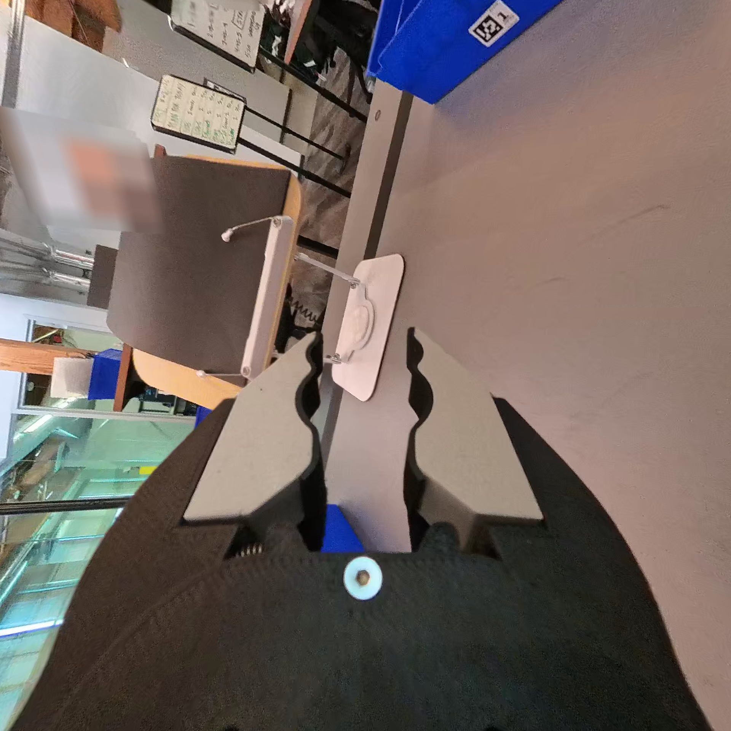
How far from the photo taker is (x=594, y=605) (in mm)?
49

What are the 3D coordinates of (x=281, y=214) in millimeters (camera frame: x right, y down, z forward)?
(-107, -192, 391)

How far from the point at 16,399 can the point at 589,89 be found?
4.621 metres

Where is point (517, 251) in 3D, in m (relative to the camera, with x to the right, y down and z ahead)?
(0.138, -0.104, 0.278)

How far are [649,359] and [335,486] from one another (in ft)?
1.486

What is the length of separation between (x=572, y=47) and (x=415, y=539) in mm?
480

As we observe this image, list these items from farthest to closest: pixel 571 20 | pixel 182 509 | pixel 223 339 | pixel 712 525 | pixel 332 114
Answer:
pixel 332 114
pixel 223 339
pixel 571 20
pixel 712 525
pixel 182 509

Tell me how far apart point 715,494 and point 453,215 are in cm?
32.7

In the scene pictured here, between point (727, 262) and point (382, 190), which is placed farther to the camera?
point (382, 190)

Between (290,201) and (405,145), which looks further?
(405,145)

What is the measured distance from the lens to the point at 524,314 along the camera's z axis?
261 mm

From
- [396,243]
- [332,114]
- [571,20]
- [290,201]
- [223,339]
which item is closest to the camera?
[571,20]

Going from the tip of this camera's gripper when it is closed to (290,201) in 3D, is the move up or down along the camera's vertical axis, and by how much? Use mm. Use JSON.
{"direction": "up", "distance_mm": 193}

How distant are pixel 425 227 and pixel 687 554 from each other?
0.387 metres

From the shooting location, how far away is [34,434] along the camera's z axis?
3.712m

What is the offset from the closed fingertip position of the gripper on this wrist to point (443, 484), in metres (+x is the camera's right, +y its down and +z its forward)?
(0.017, 0.042, -0.084)

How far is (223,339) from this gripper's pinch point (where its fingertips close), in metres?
0.337

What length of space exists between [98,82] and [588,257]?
523.4 centimetres

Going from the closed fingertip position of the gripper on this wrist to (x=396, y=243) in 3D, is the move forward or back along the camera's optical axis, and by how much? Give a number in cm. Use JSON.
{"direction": "forward", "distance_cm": 31.7}

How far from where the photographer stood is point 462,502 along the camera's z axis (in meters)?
0.064

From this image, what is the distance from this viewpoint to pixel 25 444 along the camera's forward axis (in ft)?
11.825

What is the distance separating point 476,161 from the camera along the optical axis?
0.344 meters

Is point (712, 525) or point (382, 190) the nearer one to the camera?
point (712, 525)

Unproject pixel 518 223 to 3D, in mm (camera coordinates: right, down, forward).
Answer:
(140, -131, 282)

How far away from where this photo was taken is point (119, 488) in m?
4.586

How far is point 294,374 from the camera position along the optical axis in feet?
0.339

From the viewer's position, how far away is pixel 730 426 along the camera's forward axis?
15.4 centimetres
